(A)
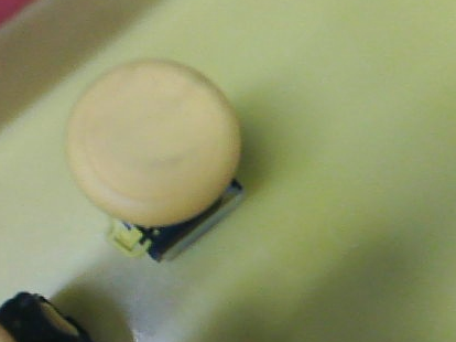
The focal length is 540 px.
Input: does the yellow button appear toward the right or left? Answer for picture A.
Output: left
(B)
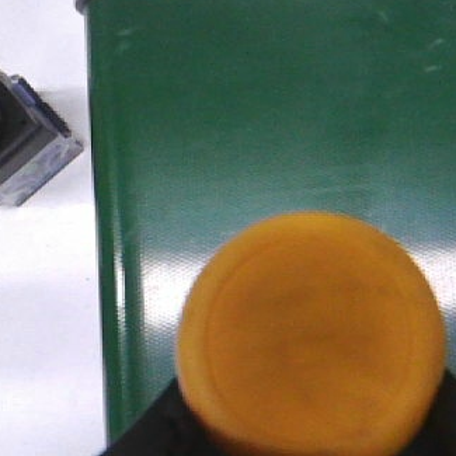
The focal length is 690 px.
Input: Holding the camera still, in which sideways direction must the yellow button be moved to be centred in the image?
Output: left
